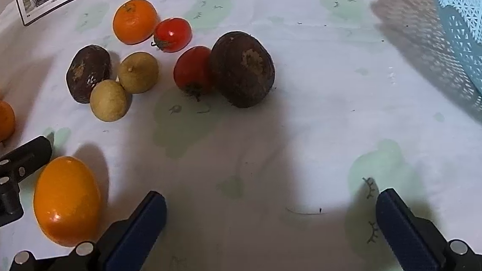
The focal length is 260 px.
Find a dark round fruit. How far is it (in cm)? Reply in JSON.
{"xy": [243, 70], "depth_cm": 12.9}
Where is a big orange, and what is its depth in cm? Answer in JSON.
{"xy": [68, 199], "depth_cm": 8.5}
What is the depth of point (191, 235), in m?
0.106
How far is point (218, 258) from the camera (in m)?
0.100
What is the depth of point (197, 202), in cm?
11.5
